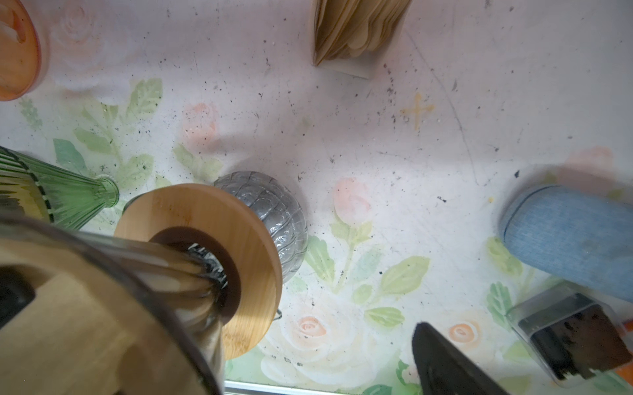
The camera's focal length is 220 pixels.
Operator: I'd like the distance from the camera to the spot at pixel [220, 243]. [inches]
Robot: 4.5
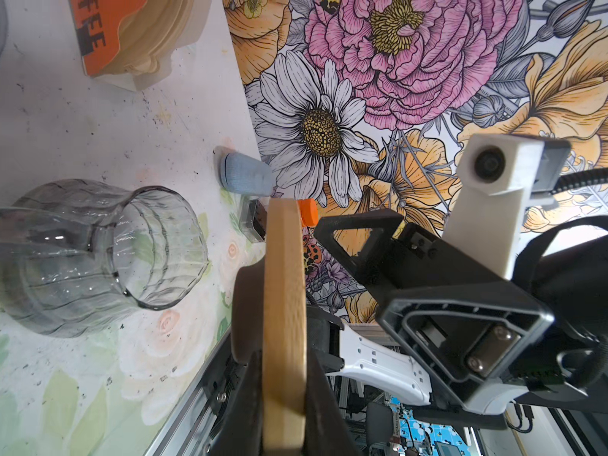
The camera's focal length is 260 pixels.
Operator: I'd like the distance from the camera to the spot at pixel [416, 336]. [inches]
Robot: 5.4
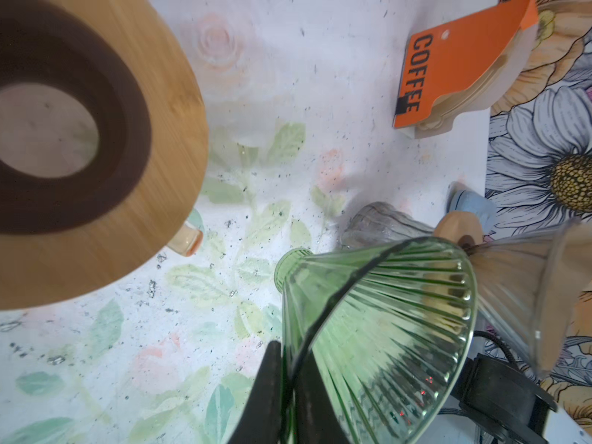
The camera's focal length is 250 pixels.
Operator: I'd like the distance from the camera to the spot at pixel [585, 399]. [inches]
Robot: 21.8
